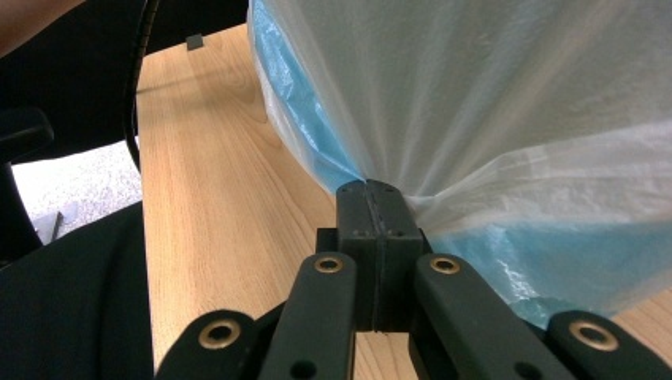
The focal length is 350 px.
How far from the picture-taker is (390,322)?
82 millimetres

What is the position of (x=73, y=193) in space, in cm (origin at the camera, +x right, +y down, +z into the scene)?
(-102.1, 1.7, 133.5)

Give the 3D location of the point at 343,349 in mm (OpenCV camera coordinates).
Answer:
(1, 23, 50)

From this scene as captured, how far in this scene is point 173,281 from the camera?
179mm

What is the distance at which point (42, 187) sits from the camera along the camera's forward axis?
4.578 feet

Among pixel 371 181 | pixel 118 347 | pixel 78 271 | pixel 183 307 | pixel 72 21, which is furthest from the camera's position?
pixel 72 21

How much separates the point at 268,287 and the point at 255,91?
0.209m

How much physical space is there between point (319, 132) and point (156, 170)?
174 mm

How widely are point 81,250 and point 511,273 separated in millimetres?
306

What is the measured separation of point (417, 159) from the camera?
11.5cm

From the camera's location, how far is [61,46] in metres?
0.921

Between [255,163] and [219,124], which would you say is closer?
[255,163]

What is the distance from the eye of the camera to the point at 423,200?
12.0 cm

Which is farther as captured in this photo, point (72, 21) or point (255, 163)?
point (72, 21)

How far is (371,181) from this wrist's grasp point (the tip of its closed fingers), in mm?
14

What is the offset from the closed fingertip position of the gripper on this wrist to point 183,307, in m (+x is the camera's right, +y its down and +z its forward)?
(-0.083, 0.051, 0.054)

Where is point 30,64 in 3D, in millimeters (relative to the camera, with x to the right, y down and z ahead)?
(-828, -342, 932)

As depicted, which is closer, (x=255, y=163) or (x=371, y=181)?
(x=371, y=181)

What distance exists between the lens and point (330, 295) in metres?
0.062

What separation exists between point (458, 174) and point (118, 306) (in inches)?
9.36

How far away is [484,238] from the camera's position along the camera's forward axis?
118 mm

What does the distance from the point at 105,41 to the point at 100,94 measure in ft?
0.560

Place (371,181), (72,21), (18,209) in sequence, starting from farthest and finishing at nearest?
(72,21), (18,209), (371,181)

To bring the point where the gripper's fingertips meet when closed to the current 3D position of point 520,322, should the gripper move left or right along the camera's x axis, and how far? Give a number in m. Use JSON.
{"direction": "right", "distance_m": 0.021}

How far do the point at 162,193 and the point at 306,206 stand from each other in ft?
0.344

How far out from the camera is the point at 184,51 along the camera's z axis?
1.413 ft

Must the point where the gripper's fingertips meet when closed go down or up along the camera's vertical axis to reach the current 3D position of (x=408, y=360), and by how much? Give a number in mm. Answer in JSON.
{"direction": "down", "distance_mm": 60}
